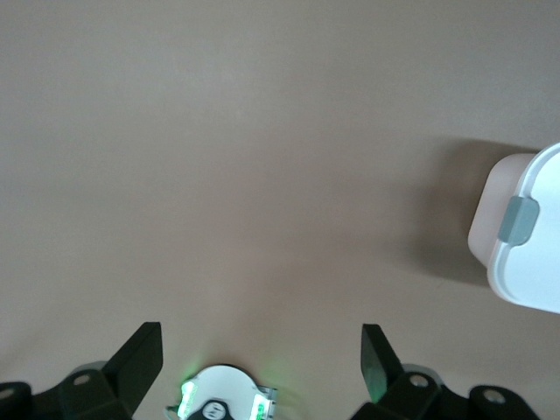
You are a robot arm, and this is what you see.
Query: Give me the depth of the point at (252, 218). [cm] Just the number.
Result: 64.0
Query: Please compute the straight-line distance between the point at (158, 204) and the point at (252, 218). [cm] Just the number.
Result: 18.1
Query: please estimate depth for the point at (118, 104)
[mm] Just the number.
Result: 603
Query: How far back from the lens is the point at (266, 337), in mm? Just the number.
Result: 704
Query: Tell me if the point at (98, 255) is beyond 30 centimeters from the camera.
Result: yep
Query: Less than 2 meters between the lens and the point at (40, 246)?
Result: yep
